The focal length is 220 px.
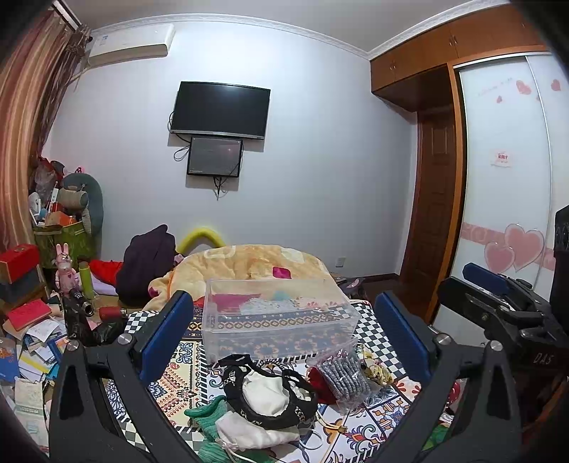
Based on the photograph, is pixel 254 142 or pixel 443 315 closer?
pixel 443 315

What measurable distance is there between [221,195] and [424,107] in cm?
231.4

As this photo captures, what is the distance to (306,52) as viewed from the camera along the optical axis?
1531 mm

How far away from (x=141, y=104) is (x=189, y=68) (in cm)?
47.7

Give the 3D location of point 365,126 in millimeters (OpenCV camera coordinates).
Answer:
(787, -1010, 1862)

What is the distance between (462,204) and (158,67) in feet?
8.147

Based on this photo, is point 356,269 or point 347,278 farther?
point 356,269

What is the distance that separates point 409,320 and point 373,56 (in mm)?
2622

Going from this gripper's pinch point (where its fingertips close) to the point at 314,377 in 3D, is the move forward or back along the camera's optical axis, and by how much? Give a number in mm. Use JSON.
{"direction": "forward", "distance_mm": 116}

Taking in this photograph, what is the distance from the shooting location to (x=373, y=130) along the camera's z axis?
1.899 meters

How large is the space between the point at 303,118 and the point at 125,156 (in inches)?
58.47

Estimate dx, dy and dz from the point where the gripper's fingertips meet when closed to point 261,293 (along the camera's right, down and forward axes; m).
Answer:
(-0.050, 0.098, 0.314)

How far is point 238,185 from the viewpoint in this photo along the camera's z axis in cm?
163.8

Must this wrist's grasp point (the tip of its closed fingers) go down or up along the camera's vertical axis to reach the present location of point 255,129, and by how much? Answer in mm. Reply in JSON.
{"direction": "up", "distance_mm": 787}

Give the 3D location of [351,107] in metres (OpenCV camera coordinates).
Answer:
(0.634, -1.158, 1.778)

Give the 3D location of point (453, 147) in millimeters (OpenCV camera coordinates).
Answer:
(1647, -804, 1554)

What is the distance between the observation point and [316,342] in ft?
1.056

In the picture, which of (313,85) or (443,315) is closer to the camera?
(443,315)

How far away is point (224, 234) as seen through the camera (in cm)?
168.3

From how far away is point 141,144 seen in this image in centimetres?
132.0

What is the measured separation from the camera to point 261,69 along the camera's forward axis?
1.467 m

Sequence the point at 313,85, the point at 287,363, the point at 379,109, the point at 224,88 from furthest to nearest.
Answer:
1. the point at 379,109
2. the point at 313,85
3. the point at 224,88
4. the point at 287,363

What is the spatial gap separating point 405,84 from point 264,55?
128.6 centimetres

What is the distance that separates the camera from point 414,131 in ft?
6.699

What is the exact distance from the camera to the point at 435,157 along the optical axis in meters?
1.799

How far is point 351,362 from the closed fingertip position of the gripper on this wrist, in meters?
0.199

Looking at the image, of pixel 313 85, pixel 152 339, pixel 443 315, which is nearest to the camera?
pixel 152 339
